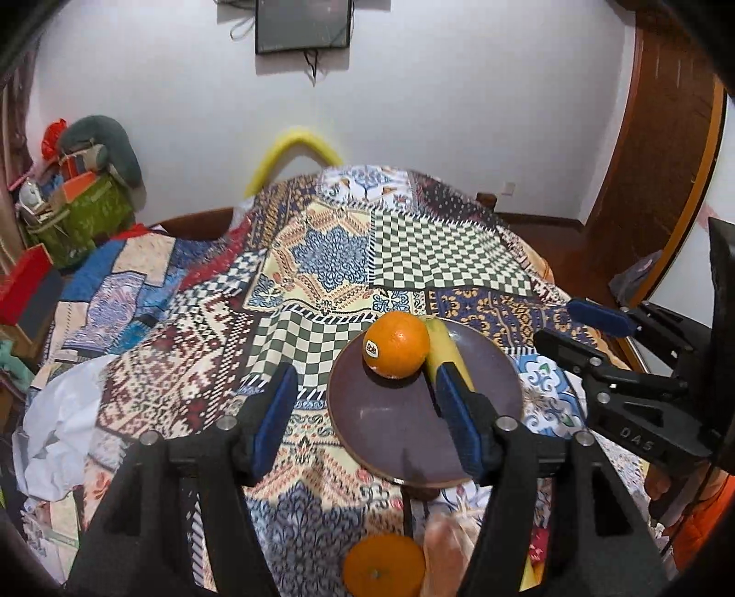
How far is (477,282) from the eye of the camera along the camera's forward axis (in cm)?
38.9

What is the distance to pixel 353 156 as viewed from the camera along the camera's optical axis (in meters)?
1.279

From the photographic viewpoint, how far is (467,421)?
0.246ft

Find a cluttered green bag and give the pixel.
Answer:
[78,216]

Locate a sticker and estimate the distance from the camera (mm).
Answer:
(372, 349), 252 mm

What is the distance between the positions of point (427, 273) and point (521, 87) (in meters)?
1.457

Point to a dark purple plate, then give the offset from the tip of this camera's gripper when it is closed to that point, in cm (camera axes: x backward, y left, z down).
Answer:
(395, 432), offset (-10.4, -2.5, 8.9)

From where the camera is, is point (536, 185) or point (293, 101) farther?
point (536, 185)

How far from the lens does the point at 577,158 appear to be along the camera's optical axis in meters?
1.376

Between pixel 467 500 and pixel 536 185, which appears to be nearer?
pixel 467 500

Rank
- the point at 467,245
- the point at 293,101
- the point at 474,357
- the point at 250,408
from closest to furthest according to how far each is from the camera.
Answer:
1. the point at 250,408
2. the point at 474,357
3. the point at 467,245
4. the point at 293,101

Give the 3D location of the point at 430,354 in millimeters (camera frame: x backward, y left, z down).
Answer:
(-269, -61, 57)

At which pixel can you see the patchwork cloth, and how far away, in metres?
[331, 257], 0.428 metres

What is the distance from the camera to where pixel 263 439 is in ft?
0.229

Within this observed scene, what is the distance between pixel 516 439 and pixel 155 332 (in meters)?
0.365

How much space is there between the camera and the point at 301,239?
0.429 m

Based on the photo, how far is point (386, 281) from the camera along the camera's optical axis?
0.393 meters

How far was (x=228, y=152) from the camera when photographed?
111.2cm

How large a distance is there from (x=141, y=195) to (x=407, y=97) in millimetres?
1484

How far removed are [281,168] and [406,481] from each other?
1389 millimetres

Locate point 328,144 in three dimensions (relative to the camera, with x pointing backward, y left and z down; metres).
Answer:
(-1.207, 0.190, -0.726)

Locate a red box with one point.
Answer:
(23, 280)
